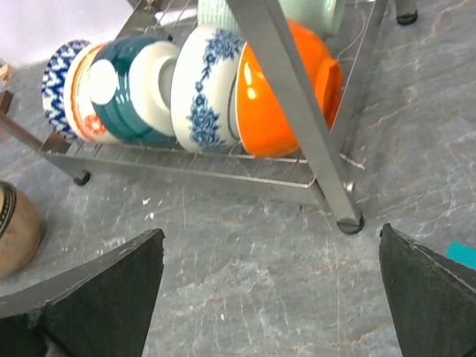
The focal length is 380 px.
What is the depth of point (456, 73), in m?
0.372
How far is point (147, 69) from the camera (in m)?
0.345
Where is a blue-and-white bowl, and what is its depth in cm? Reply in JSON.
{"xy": [58, 64], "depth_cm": 39.7}
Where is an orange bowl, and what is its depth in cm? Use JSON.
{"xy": [267, 136], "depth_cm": 29.1}
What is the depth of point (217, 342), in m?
0.329
